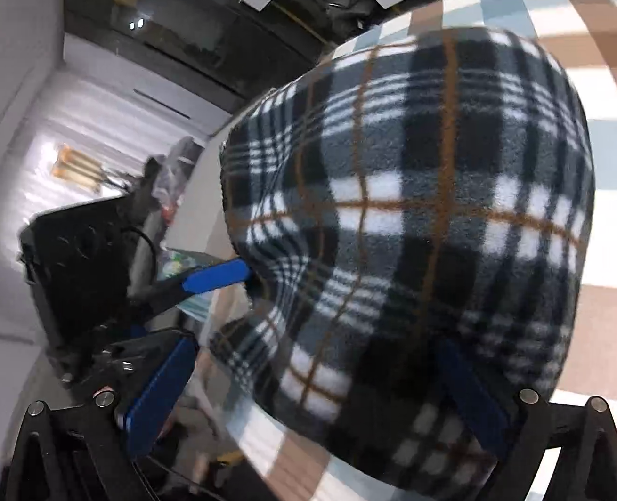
How far off is point (275, 38) from whoever took this picture? A rough figure will do.

Looks like 1.5 m.

Tell me if point (180, 121) is beyond 3.9 m from the camera.

no

Along the viewing direction, how far away is point (165, 131)? A rough figure will do.

The depth is 2.7 m.

